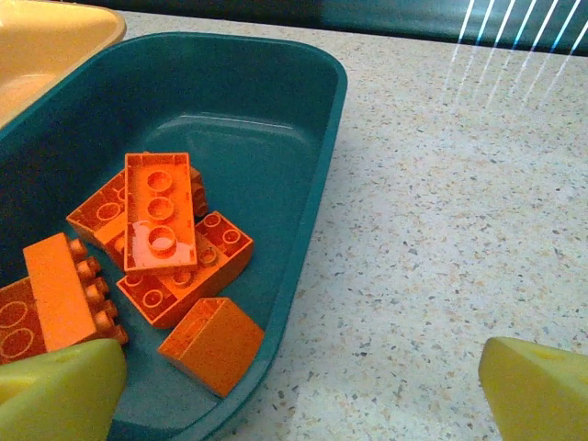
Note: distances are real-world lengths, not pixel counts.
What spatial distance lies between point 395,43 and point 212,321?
13.71 inches

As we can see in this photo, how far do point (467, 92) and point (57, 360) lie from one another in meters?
0.342

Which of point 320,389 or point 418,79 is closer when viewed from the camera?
point 320,389

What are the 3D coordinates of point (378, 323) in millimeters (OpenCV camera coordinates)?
(42, 50, 181)

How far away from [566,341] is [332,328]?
0.373ft

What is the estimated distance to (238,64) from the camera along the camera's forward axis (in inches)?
9.16

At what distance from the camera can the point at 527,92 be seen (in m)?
0.311

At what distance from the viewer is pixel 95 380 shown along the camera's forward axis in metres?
0.081

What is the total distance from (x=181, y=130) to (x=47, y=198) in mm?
102

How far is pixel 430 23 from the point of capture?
37.9 centimetres

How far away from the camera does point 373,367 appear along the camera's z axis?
16.7cm

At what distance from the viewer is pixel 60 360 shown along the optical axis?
0.078 metres

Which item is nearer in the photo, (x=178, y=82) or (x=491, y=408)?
(x=491, y=408)

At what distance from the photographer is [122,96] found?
9.40 inches

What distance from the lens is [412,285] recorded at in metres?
0.194

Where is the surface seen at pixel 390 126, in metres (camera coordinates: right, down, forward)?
(0.075, -0.077, 0.283)

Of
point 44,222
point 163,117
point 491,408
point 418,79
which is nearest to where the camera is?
point 491,408

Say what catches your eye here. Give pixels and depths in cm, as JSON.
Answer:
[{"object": "dark teal tray", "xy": [312, 211], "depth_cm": 14.2}, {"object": "light orange tray", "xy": [46, 37], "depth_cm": 30.1}]
